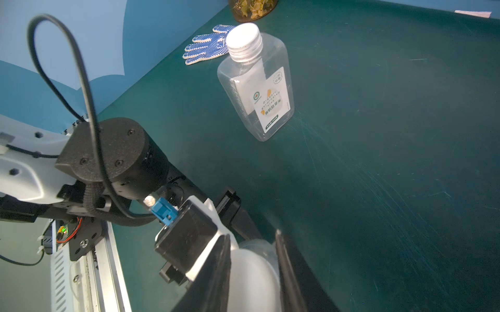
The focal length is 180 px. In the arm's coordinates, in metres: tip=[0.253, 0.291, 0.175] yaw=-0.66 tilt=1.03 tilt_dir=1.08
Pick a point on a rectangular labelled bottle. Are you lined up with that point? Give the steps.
Rectangular labelled bottle: at (259, 89)
Going straight down, the gripper lands at: (284, 254)
Offset right in the picture ≈ -0.006 m
Offset up in the picture ≈ 0.179 m
Picture right, in the arm's axes = (cos(yaw), sin(yaw)) = (cos(-0.66), sin(-0.66)) = (0.790, -0.613)
Picture up, in the arm's axes = (-sin(yaw), cos(yaw)) = (0.613, 0.790)
Move = offset right × picture right + offset up × picture up = -0.006 × (0.790, -0.613) + 0.179 × (0.613, 0.790) = (0.105, 0.145) m
Goal = tip + move = (0.253, 0.291) + (0.105, 0.145) = (0.358, 0.436) m
Length of the move = √(0.105² + 0.145²) = 0.179 m
Lined up (within 0.02 m)? 0.179 ≥ 0.02, so no
